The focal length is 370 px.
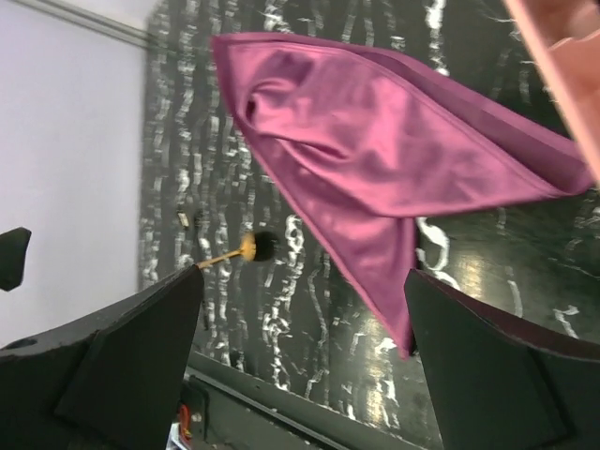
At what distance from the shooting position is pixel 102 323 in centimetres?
8.8

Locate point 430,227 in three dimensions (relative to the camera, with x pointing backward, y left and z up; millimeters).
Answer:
(-296, -103, 1)

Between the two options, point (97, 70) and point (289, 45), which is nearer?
point (289, 45)

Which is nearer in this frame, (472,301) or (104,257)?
(472,301)

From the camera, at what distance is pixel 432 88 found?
0.30m

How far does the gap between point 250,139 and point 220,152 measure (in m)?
0.09

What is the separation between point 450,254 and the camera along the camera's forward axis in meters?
0.28

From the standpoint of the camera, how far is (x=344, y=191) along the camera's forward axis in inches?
13.71

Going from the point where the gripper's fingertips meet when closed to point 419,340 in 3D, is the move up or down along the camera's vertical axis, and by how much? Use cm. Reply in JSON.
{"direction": "down", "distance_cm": 2.1}

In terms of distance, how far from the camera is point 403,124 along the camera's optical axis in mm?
314

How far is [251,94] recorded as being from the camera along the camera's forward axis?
16.01 inches

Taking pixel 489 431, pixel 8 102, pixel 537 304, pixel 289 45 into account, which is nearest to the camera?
pixel 489 431

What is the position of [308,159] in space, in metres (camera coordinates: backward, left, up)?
(-0.371, -0.005, 0.070)

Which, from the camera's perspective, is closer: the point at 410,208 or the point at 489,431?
the point at 489,431

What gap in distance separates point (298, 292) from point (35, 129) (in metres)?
0.70

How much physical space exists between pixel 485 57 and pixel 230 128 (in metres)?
0.36

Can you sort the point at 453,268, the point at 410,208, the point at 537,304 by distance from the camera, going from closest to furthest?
the point at 537,304, the point at 453,268, the point at 410,208

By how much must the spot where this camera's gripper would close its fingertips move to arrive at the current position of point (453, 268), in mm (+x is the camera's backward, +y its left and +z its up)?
(-131, -116, -11)

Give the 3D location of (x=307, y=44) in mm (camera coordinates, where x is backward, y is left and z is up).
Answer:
(-412, -5, 208)

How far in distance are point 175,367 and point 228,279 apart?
16.11 inches

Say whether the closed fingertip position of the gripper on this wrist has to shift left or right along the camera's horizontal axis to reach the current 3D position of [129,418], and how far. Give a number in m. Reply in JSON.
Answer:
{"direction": "left", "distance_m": 0.042}

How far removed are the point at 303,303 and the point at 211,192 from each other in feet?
0.86

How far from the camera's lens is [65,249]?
2.542 feet

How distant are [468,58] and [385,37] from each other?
8.9 cm

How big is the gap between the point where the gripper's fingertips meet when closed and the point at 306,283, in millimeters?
257

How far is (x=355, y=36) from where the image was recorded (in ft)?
1.19

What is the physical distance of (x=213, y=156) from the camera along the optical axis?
573 millimetres
